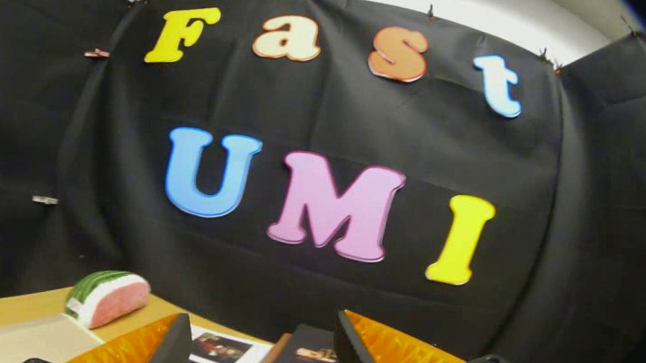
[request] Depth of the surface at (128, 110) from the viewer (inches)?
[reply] about 37.0in
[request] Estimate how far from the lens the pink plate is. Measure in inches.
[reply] not in view
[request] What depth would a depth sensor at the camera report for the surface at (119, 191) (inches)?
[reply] about 34.9in
